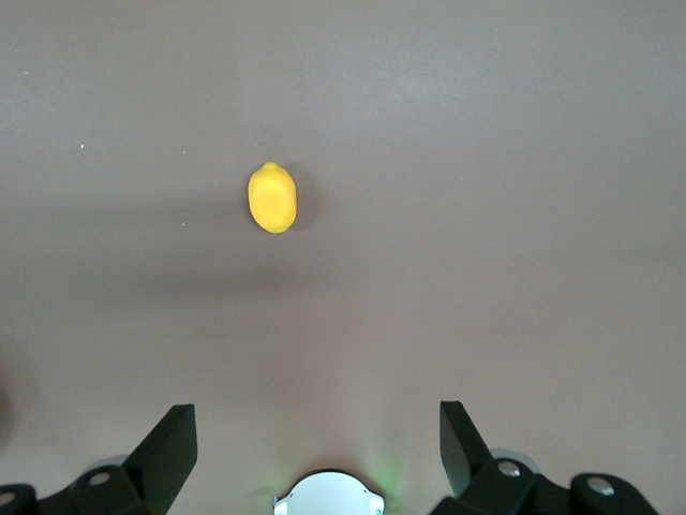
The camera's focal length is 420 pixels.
From where this photo was taken, how far away is the spot at x=515, y=398 in m? A rough figure will do. Number only. -> 0.67
Taking 0.26 meters as the threshold, is the spot at x=241, y=394 beyond it from the camera? Write 1 for yes and 0 for no. -> 1
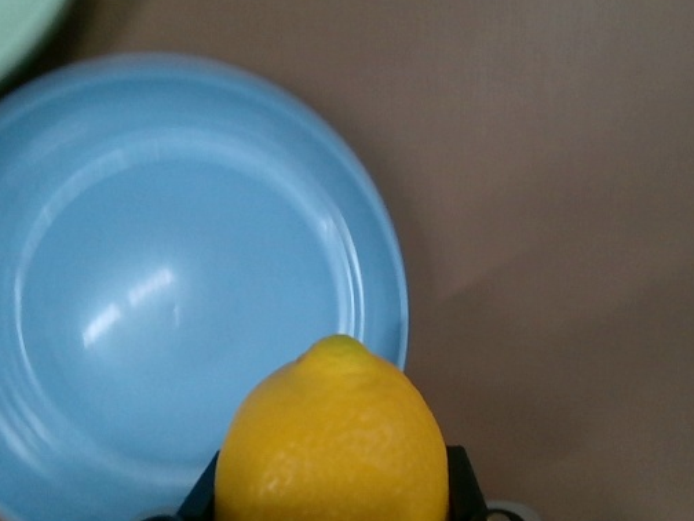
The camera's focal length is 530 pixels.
From where this photo was taken, how far away is the spot at x=91, y=121 in m? A rough figure will do. Number only. -> 0.22
Taking 0.4 meters as the threshold, is the spot at x=501, y=141 beyond it from the camera? Write 1 for yes and 0 for no. -> 0
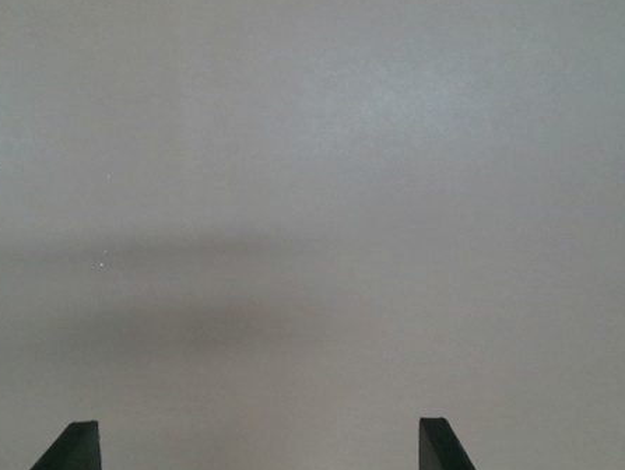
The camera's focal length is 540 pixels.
From where this photo was taken, how far away is the spot at x=337, y=98 in m? A rough figure will do. Number only. -> 0.56
Taking 0.11 meters as the threshold, is the spot at x=424, y=459 beyond it from the camera? Write 1 for yes and 0 for no. -> 1
